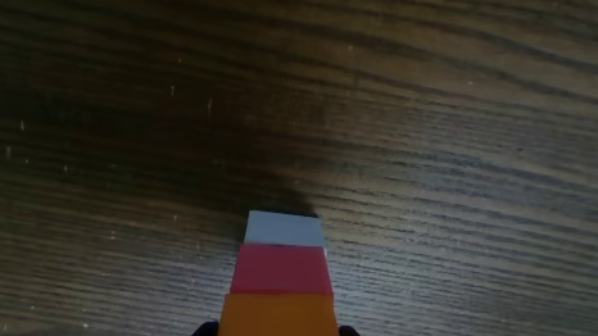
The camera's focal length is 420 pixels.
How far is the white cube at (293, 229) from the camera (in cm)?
14.2
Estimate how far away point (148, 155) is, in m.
0.145
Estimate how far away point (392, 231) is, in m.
0.153
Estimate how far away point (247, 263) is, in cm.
11.1
